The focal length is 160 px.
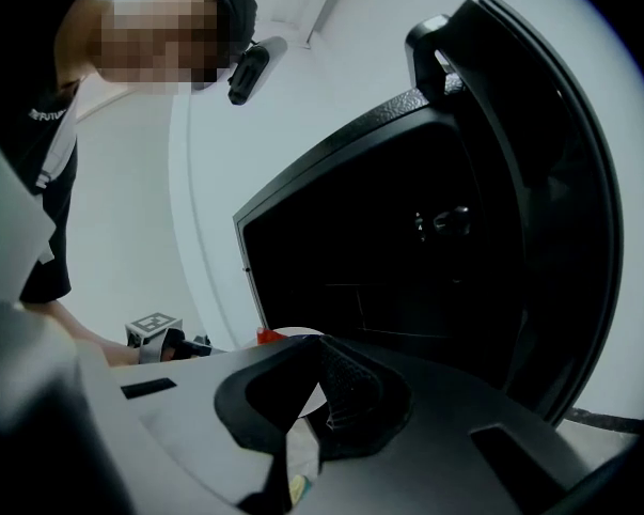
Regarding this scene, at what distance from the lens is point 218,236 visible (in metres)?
0.63

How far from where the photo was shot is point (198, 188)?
23.47 inches

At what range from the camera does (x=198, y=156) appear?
59.1cm

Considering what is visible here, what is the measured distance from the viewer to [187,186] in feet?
1.87

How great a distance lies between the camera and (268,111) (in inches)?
27.60

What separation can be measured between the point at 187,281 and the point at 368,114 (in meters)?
0.80

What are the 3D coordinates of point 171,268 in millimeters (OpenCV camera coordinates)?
(-849, 62, 709)

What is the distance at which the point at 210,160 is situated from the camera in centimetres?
61.5

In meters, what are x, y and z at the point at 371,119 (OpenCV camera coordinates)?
(0.037, -0.103, 0.097)

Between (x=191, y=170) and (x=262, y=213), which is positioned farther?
(x=191, y=170)

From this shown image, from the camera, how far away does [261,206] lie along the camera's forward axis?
21.2cm

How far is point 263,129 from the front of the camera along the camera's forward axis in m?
0.70

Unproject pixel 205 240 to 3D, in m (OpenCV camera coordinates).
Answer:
(-0.505, -0.073, 0.608)

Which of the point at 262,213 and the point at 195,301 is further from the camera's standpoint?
the point at 195,301

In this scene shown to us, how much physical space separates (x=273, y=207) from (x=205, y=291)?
0.62 metres

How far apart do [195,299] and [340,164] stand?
0.76 meters

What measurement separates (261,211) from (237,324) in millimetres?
630

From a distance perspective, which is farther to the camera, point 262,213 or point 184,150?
point 184,150

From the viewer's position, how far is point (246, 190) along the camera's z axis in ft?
2.22

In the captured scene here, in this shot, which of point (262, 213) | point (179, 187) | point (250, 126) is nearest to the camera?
point (262, 213)

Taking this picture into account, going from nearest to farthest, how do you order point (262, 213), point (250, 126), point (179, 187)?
1. point (262, 213)
2. point (179, 187)
3. point (250, 126)

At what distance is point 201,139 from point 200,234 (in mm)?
507

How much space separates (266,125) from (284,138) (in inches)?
5.72
